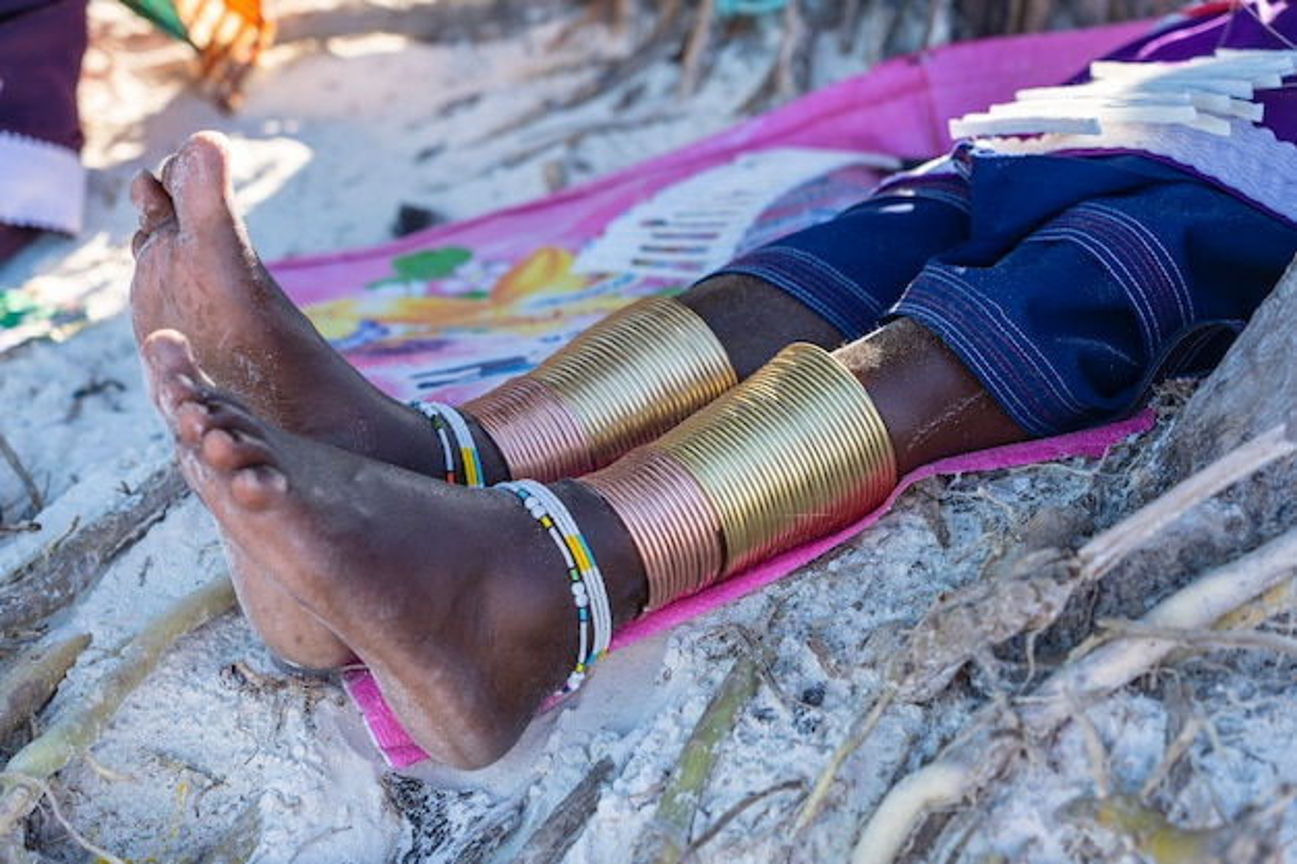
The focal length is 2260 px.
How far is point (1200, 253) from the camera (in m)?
1.07
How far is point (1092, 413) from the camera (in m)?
1.07
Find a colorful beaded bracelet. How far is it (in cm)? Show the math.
Location: (577, 574)
Edges: (535, 481), (601, 655)
Apparent size = sqrt((601 - 535)^2 + (655 - 481)^2) = 186 px
Physical size: about 8.0 cm
Distance from the camera = focal length * physical size / apparent size = 2260 * 8.0 / 186 = 97.2 cm
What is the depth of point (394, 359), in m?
1.33
